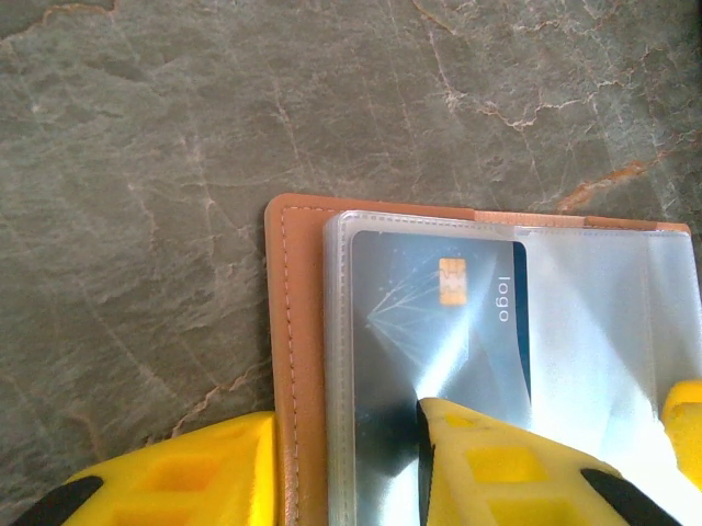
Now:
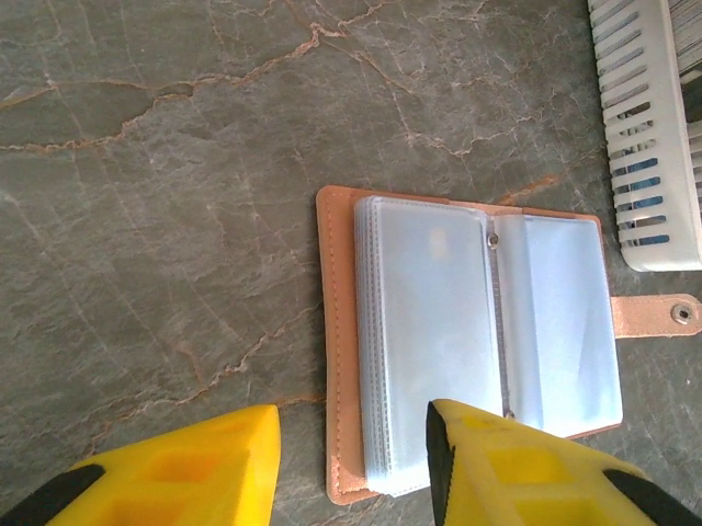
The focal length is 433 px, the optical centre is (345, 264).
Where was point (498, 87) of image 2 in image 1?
[575, 36]
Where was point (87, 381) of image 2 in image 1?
out of view
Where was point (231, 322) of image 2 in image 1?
[160, 369]
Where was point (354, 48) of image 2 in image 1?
out of view
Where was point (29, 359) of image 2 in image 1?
out of view
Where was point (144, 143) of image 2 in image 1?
[23, 78]
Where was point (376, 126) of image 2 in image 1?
[403, 78]
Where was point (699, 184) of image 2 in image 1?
out of view
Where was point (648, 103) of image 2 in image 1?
out of view
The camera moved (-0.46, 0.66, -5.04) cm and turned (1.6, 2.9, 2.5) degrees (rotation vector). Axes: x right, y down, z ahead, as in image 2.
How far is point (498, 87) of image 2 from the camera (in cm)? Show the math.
Same point in image 1: (575, 36)
Lens distortion: small
Without the rotation = (575, 36) rotated by (-1.6, -2.9, -2.5) degrees = (535, 48)
Shift in y = 48 − 87 = -39 px
Pixels from centre = 48 − 264 = -216 px
Depth = (focal length × move down − pixels from centre × move ahead) ÷ shift = (433 × 0.66 − (-216) × (-5.04)) ÷ (-39) = (285.78 − 1088.64) ÷ (-39) = -802.86 ÷ (-39) = 20.6 cm
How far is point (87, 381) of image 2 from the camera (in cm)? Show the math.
Same point in image 1: out of view, so can't triangulate
Depth by eye ≈ 11.2 cm
